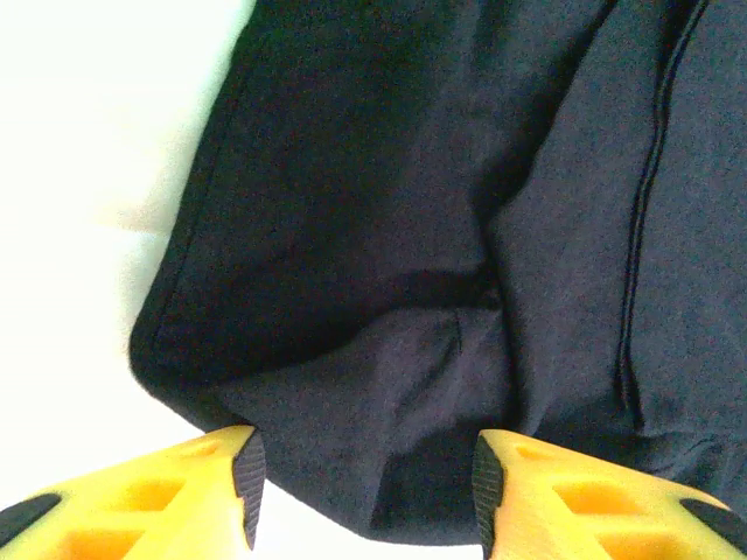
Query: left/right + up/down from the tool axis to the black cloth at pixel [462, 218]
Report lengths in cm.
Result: 2.6 cm to the right / 3.1 cm up
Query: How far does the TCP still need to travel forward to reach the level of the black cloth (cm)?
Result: around 5.6 cm
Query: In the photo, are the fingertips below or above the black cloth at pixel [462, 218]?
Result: below
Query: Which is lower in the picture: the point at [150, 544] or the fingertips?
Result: the point at [150, 544]
